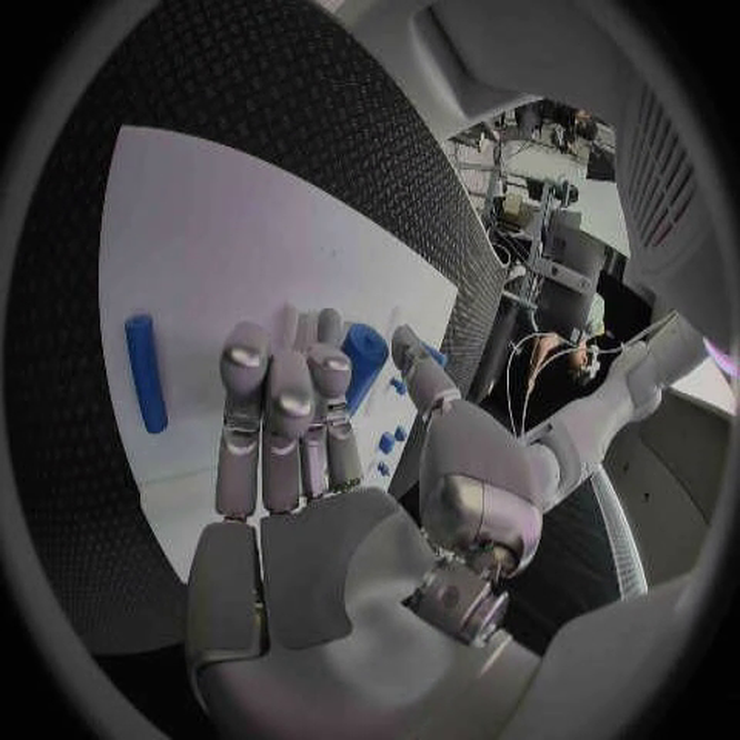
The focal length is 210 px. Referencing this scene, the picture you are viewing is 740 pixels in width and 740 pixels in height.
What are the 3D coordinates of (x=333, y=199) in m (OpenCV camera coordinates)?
(-0.021, -0.093, 0.122)

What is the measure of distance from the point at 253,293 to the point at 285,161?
6.8cm

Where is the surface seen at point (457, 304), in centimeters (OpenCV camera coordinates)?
(16.1, -9.1, 33.5)

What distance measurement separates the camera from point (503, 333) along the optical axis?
119.8cm

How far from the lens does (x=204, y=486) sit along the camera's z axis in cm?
12.6

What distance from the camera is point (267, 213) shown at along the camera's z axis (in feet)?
0.32

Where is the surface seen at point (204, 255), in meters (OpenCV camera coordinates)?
(-0.085, -0.048, 0.083)

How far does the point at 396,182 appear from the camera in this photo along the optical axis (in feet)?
0.51

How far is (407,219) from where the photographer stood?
182 mm

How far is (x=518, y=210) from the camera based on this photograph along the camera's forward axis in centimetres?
93.1

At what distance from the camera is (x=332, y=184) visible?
12.0 cm

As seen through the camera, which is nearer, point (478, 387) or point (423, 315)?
point (423, 315)

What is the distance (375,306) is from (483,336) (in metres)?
0.52

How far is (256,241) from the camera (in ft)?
0.33

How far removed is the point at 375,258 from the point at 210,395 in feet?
0.50

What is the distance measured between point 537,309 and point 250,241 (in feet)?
4.56

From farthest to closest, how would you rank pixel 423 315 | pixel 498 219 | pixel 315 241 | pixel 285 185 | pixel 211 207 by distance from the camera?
pixel 498 219 → pixel 423 315 → pixel 315 241 → pixel 285 185 → pixel 211 207

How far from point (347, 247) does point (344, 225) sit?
14 mm

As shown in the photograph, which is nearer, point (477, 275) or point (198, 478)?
point (198, 478)

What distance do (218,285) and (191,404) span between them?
2.50 inches

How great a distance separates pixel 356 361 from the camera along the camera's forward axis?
0.15m

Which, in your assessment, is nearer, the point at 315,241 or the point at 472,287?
the point at 315,241

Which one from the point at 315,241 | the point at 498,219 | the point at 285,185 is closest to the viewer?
the point at 285,185
